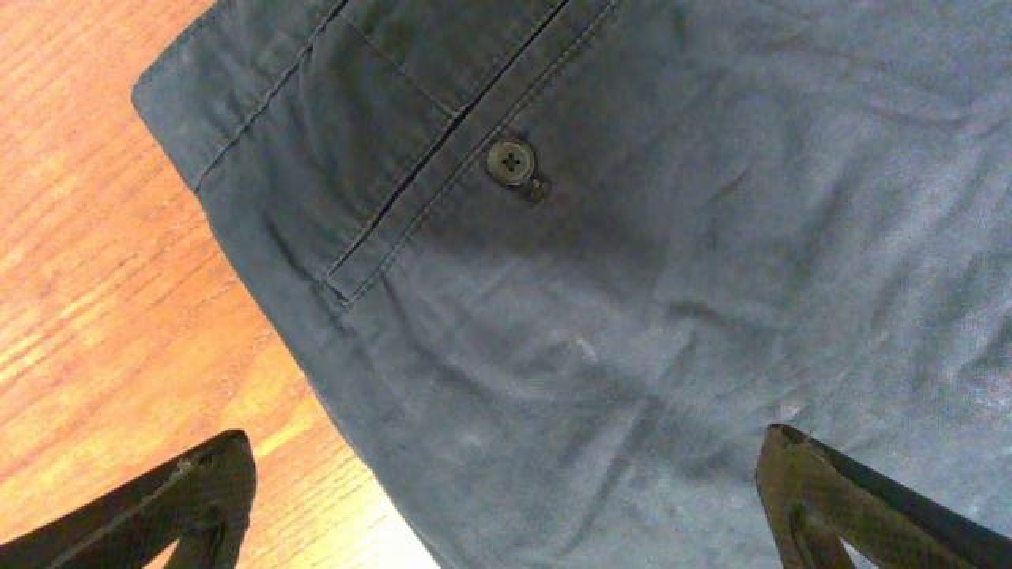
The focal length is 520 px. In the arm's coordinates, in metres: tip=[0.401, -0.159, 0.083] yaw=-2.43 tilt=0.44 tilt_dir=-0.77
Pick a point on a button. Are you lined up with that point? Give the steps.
Button: pixel (511, 155)
Going straight down, the gripper lands at: (511, 392)
Gap right in the image: about -0.001 m
Gap up in the image: about 0.076 m
Image right, in the arm's axes = (cos(yaw), sin(yaw)) = (cos(-2.43), sin(-2.43)) = (-0.757, -0.653)
Image up, in the arm's axes = (-sin(yaw), cos(yaw)) = (0.653, -0.757)
Move = gap right * image right + gap up * image up = -0.001 * (-0.757, -0.653) + 0.076 * (0.653, -0.757) = (0.050, -0.057) m
Target = tip + move = (0.401, -0.159) + (0.050, -0.057) = (0.451, -0.216) m
Distance to move = sqrt(0.050^2 + (-0.057)^2) = 0.076 m
Lined up (within 0.02 m)? 0.076 >= 0.02, so no
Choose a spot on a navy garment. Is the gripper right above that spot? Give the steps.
Navy garment: pixel (560, 340)
Going straight down, the gripper lands at: (511, 392)
Gap right in the image: about 0.016 m
Gap up in the image: about 0.017 m
Image right, in the arm's axes = (cos(yaw), sin(yaw)) = (cos(-2.43), sin(-2.43)) = (-0.757, -0.653)
Image up, in the arm's axes = (-sin(yaw), cos(yaw)) = (0.653, -0.757)
Move = gap right * image right + gap up * image up = 0.016 * (-0.757, -0.653) + 0.017 * (0.653, -0.757) = (-0.001, -0.023) m
Target = tip + move = (0.401, -0.159) + (-0.001, -0.023) = (0.400, -0.182) m
Distance to move = sqrt((-0.001)^2 + (-0.023)^2) = 0.023 m
Lined up (within 0.02 m)? 0.023 >= 0.02, so no
